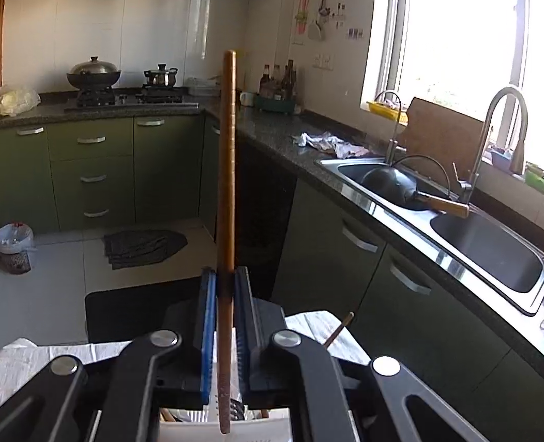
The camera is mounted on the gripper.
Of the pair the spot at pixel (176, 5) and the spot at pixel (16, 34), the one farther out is the spot at pixel (176, 5).
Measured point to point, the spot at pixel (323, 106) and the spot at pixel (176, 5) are 1.23 meters apart.
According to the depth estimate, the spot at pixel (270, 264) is 1.28 meters from the camera.
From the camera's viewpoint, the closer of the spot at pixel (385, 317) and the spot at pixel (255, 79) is the spot at pixel (385, 317).
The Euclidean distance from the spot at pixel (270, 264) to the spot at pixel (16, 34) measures 2.06 meters.
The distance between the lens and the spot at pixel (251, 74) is 2.06 meters.
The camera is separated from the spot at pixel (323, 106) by 1.67 meters.
